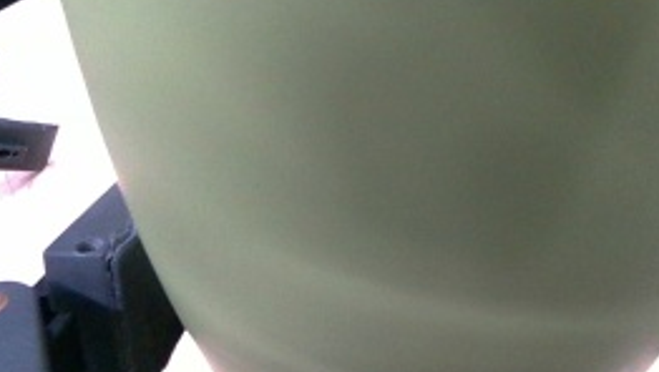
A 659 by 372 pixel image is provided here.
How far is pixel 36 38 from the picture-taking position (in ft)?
1.194

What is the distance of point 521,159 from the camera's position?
4.3 cm

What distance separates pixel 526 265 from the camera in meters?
0.050

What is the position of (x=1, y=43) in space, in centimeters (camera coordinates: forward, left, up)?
(36.4, 21.6, 9.4)

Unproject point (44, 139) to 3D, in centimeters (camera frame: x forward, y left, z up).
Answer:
(26.4, 13.5, 2.2)

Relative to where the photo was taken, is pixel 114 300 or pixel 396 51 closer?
pixel 396 51

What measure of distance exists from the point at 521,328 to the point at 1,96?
352 millimetres

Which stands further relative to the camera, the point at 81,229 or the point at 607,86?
the point at 81,229

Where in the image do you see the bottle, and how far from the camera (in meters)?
(433, 116), 0.042 meters

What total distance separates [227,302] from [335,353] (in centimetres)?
1.4

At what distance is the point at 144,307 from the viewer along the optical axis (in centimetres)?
7.7

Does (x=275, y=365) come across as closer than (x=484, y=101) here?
No

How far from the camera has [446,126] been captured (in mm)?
42

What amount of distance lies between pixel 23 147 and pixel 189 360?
0.131m

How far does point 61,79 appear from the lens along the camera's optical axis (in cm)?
33.2

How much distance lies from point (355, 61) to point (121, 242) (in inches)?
1.78

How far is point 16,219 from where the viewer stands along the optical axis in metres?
0.263

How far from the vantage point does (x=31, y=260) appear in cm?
24.7
